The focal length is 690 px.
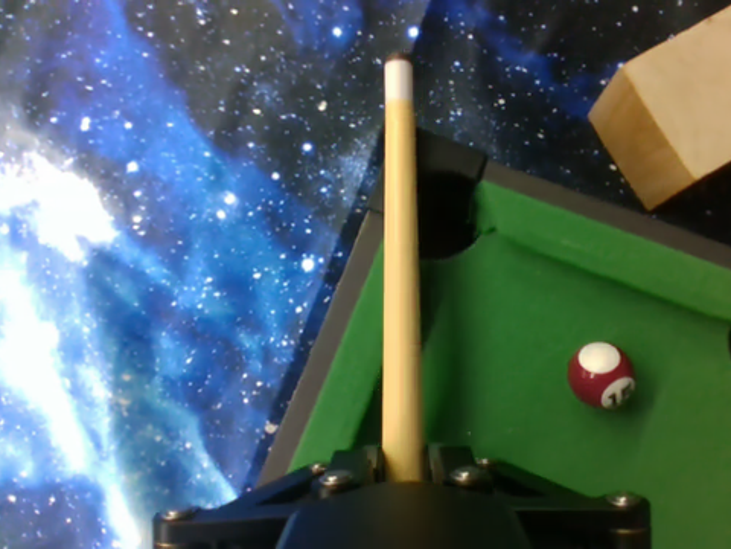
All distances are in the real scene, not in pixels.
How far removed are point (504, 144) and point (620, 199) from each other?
0.205ft

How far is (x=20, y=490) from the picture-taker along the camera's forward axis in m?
0.334

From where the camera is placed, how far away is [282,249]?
33.9 cm

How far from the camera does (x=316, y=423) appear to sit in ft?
0.851

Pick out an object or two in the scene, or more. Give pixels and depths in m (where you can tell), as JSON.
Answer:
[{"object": "toy pool table", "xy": [716, 488], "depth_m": 0.261}, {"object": "pool ball", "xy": [600, 375], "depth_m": 0.247}, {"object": "tan wooden cue stick", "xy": [402, 261]}, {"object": "tan wooden cube", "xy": [698, 99], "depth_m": 0.274}]

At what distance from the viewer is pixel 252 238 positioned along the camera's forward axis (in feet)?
1.117

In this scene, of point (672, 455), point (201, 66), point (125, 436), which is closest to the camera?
point (672, 455)

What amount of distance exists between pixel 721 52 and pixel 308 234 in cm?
19.9

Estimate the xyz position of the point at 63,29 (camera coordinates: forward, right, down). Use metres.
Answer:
(0.363, -0.153, -0.124)

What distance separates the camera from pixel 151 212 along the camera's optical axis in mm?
347

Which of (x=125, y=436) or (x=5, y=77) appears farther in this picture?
(x=5, y=77)

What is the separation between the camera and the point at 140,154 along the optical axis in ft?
1.151

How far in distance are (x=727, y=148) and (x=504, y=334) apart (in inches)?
4.64

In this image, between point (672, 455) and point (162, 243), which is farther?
point (162, 243)

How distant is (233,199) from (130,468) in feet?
0.445

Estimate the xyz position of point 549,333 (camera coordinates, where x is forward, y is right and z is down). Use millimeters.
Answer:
(273, 74, 24)

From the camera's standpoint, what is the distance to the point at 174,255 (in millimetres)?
343

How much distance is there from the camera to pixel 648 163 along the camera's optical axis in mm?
299
